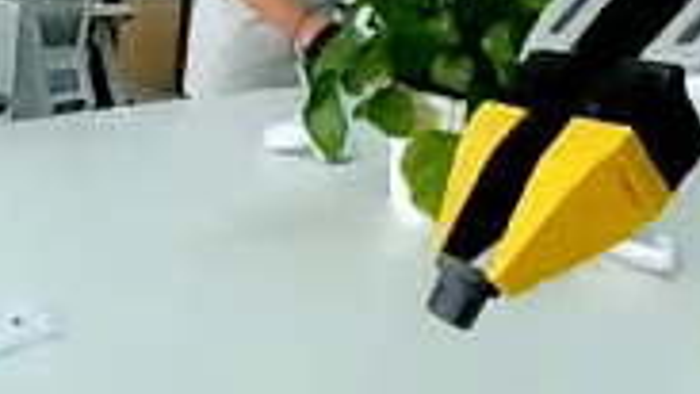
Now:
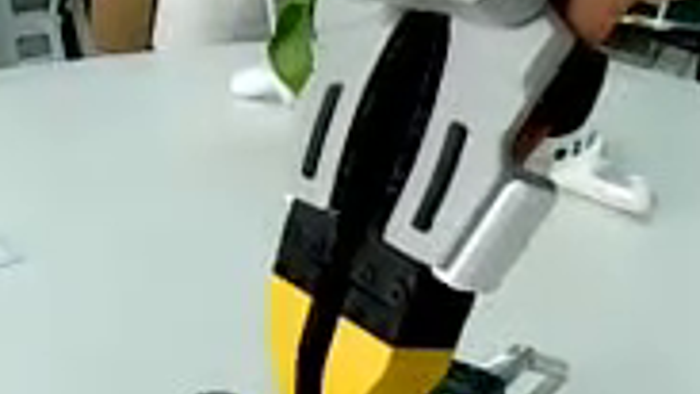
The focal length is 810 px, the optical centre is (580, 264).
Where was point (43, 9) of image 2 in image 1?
[72, 44]
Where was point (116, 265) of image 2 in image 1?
[165, 335]
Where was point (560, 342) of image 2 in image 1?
out of view
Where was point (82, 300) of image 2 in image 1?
[134, 371]
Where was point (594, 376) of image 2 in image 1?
out of view
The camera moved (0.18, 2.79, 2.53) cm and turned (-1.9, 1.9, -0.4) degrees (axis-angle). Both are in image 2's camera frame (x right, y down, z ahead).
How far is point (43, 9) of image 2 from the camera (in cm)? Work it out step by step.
In image 1: (72, 44)
Lens distortion: too large to triangulate
Depth ≈ 249.3 cm
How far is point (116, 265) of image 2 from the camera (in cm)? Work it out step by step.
In image 1: (165, 335)
Lens distortion: too large to triangulate
Depth ≈ 44.4 cm
